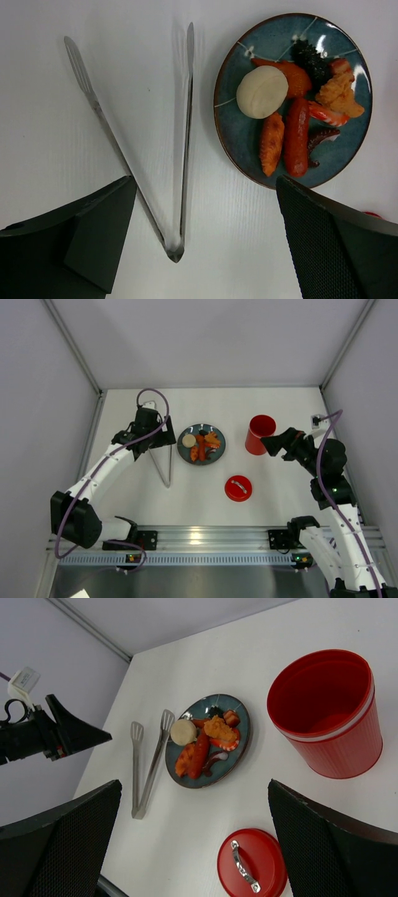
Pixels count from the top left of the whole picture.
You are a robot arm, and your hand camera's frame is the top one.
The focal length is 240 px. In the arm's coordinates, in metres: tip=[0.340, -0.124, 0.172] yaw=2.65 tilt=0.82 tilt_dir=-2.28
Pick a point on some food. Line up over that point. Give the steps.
Food: pixel (297, 134)
Spot straight below the gripper: (177, 157)
Error right in the image ≈ 0.140 m
Error up in the image ≈ 0.027 m
Image right, in the arm's axes = (cos(yaw), sin(yaw)) = (cos(2.65), sin(2.65)) = (-0.882, 0.472)
Image up, in the arm's axes = (-sin(yaw), cos(yaw)) = (-0.472, -0.882)
Move = error right * image right + error up * image up = 0.140 * (-0.882, 0.472) + 0.027 * (-0.472, -0.882) = (-0.136, 0.042) m
Target = tip + move = (0.340, -0.124) + (-0.136, 0.042) = (0.204, -0.082) m
Distance to move = sqrt((-0.136)^2 + 0.042^2) = 0.142 m
Already lined up (within 0.02 m)? 0.142 >= 0.02, so no
